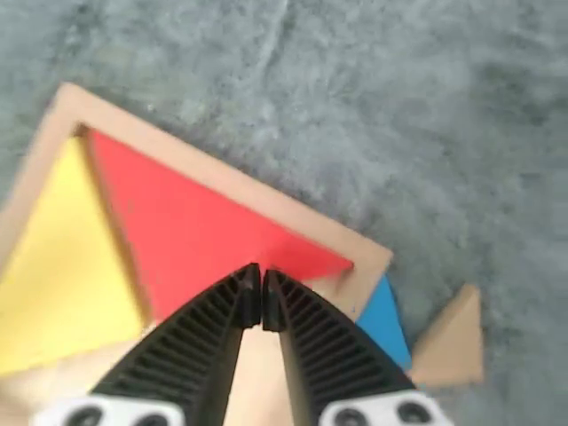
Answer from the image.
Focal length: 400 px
Estimate how far the yellow triangle at [53, 267] lies from the tray at [232, 186] in the physical scene. Answer: Roughly 2.5 inches
Is the yellow triangle at [53, 267] less than 2.7 inches out from the lens? Answer: No
What distance separates the tan triangle at [453, 341] from the camera? Answer: Roughly 5.6 inches
